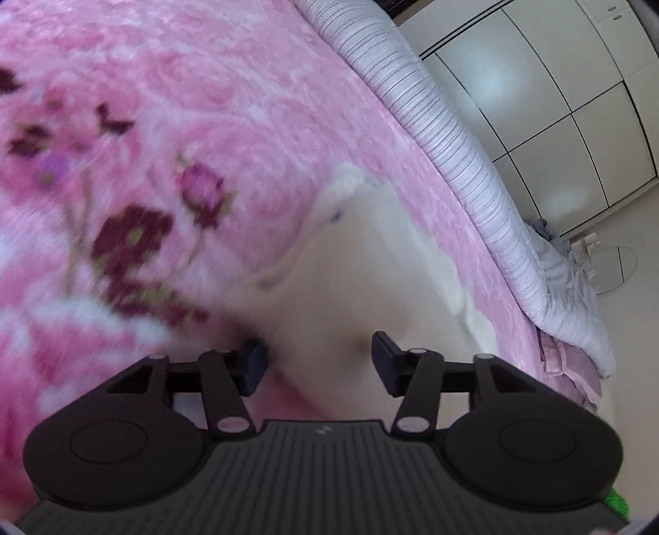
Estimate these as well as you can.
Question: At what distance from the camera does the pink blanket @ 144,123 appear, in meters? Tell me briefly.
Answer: 0.15 metres, roughly.

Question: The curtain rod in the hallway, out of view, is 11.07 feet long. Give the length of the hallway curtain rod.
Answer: 11.07 feet

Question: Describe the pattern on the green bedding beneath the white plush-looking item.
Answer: The bedding is pink rather than green, and it has a flower pattern.

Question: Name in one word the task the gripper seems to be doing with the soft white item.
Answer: Grasping

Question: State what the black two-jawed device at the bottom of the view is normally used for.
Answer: It is used for gripping and picking up objects.

